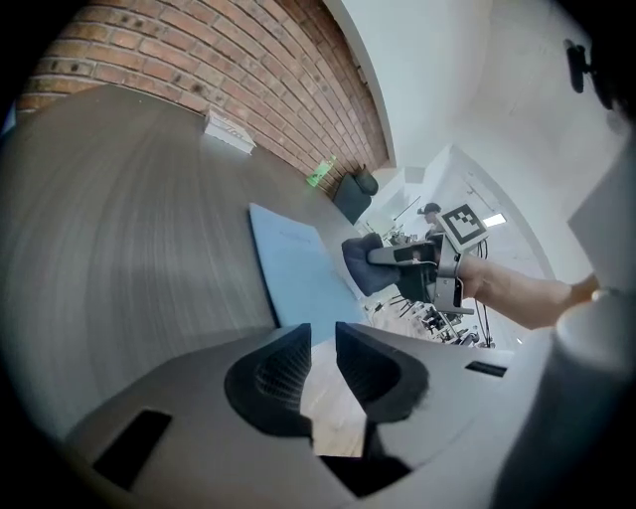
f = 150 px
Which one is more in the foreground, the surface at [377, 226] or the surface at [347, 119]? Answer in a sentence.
The surface at [347, 119] is nearer the lens.
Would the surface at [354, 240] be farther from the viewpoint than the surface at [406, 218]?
No.
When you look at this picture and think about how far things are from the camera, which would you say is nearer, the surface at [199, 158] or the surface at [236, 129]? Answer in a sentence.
The surface at [199, 158] sits closer.
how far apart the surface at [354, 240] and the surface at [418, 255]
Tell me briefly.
Roughly 109 millimetres.
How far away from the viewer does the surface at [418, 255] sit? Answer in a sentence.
It's about 200 millimetres away.
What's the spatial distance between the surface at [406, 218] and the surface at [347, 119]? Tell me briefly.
Just about 2434 millimetres.
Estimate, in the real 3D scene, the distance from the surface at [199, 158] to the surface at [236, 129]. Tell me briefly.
approx 327 millimetres
